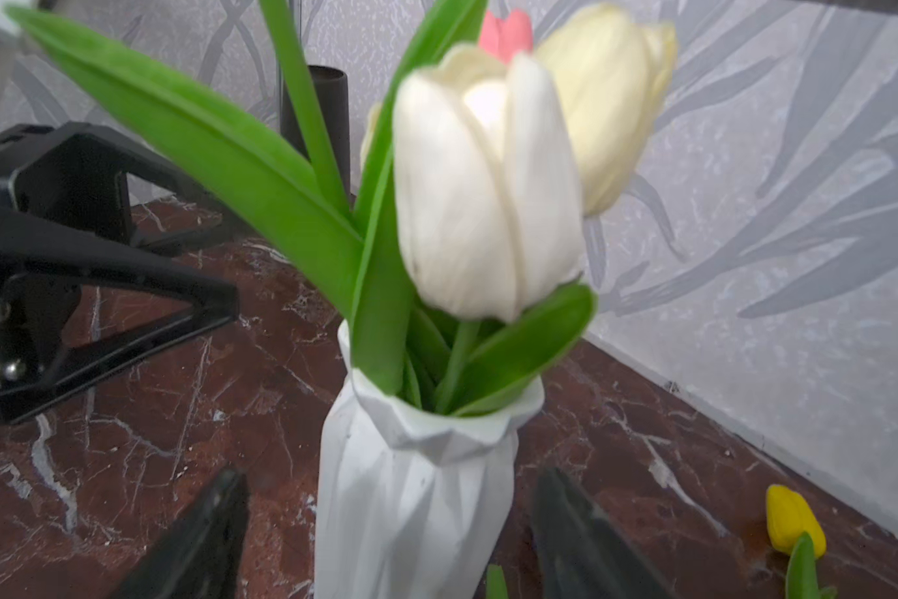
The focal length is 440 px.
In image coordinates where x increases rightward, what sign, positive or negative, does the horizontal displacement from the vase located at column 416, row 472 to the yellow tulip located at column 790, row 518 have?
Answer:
Positive
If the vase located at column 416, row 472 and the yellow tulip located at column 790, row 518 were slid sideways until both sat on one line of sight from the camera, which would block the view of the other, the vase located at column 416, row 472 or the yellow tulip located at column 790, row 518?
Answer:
The vase
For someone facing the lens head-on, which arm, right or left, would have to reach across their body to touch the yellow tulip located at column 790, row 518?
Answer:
Right
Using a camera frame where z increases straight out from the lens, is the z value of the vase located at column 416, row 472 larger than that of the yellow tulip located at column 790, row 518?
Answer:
No
